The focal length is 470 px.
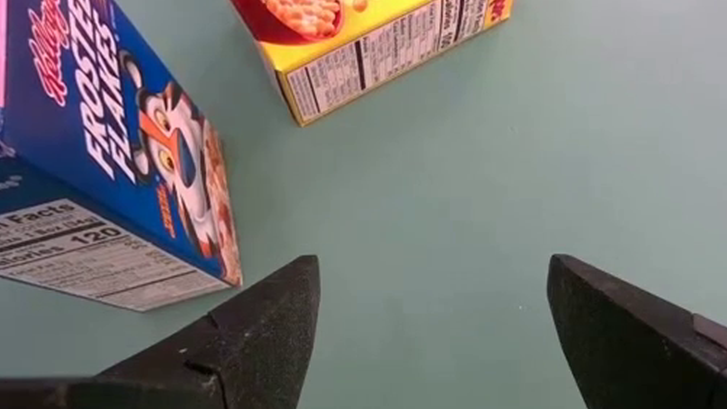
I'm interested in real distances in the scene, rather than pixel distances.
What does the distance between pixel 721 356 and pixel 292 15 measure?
0.574 feet

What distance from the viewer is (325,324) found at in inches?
7.31

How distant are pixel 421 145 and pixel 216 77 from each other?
105 mm

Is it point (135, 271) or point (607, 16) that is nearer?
point (135, 271)

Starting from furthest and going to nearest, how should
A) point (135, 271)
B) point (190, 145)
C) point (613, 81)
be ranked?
1. point (613, 81)
2. point (190, 145)
3. point (135, 271)

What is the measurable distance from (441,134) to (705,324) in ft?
0.50

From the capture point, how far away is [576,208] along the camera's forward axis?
19.2cm

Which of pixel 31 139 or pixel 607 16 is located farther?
pixel 607 16

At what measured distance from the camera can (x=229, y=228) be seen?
19.9 centimetres

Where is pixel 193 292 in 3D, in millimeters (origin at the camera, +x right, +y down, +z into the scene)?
(-62, 32, 181)

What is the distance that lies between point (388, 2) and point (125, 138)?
112 mm

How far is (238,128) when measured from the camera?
223mm

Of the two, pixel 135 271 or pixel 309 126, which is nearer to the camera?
pixel 135 271

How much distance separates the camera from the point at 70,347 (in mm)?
192

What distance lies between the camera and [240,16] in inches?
7.54

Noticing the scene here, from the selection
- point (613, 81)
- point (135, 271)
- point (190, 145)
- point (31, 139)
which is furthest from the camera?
point (613, 81)

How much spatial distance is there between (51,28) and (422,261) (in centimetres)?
13.8

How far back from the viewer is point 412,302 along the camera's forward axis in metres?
0.18

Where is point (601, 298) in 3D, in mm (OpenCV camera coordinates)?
(42, 17, 82)

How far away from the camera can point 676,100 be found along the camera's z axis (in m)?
0.21

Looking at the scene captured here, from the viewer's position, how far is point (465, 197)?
0.654 feet

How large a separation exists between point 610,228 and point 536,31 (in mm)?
105

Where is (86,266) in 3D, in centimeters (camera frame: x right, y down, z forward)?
(-7.4, 1.7, 13.4)
